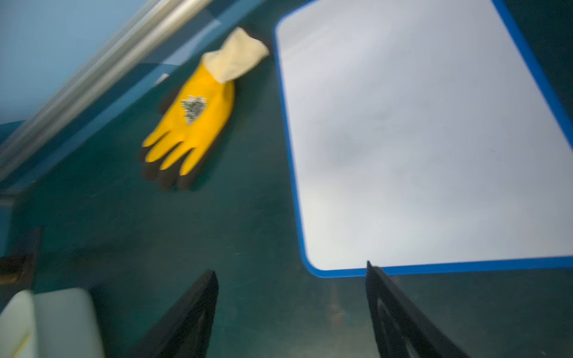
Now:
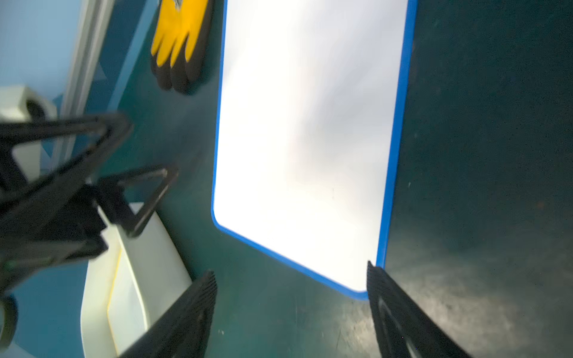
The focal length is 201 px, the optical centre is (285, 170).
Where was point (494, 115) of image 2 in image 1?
out of view
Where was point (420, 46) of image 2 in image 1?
hidden
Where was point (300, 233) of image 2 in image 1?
out of view
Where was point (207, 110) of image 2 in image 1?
[190, 226]
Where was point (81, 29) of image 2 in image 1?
[70, 80]
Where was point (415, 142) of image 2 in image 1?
out of view
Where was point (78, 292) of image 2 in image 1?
out of view
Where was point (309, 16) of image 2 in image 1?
[314, 211]
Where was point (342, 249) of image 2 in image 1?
out of view
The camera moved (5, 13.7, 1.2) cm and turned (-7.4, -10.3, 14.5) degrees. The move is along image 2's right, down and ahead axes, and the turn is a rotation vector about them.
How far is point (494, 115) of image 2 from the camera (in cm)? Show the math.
In image 1: out of view, so can't triangulate
Depth by eye ≈ 11.9 cm
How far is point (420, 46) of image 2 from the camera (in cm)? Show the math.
In image 1: hidden, so can't triangulate
Depth by eye ≈ 14.1 cm
